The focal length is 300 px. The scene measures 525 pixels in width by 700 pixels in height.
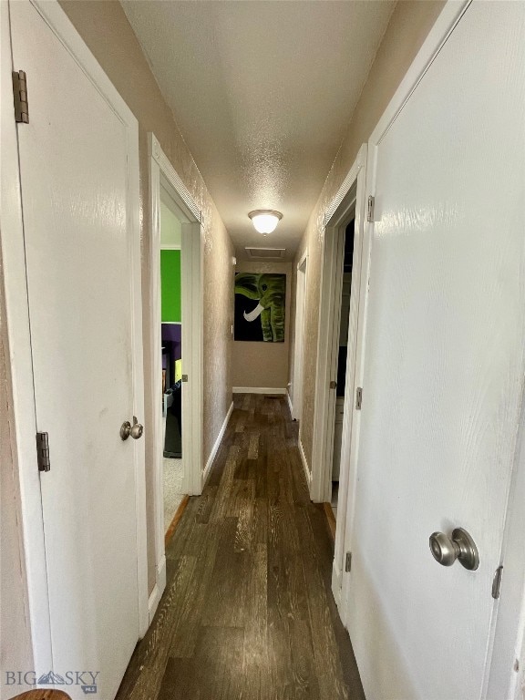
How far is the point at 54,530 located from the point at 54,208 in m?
0.79

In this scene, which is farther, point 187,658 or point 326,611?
point 326,611

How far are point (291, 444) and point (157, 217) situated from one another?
2763 mm

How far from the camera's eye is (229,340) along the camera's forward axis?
4.17 metres

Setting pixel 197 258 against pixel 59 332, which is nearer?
pixel 59 332

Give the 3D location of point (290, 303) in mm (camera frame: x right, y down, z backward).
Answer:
(484, -816, -5156)

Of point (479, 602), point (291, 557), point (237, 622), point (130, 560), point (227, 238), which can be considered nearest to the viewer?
point (479, 602)

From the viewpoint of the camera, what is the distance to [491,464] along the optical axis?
1.70ft

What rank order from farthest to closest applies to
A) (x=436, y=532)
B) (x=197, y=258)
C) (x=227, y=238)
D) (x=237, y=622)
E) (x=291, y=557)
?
(x=227, y=238) → (x=197, y=258) → (x=291, y=557) → (x=237, y=622) → (x=436, y=532)

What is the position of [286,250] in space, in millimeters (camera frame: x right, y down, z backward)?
(352, -1456, -4324)

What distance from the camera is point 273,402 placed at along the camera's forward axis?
497cm

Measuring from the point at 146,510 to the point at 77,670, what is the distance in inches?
20.9

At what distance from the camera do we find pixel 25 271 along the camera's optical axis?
639mm

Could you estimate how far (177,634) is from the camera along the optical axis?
131 cm

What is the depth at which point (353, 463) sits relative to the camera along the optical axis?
131 centimetres

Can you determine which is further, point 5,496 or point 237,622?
point 237,622

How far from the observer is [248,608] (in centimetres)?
144

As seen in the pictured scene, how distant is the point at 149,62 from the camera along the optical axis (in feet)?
3.95

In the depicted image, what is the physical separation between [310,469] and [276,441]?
1.03 metres

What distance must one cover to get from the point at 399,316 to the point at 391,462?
451mm

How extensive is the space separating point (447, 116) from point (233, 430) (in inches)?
139

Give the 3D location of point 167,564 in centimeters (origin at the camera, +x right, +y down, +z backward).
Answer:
(-54, 122, -169)

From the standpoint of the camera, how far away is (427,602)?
696 mm
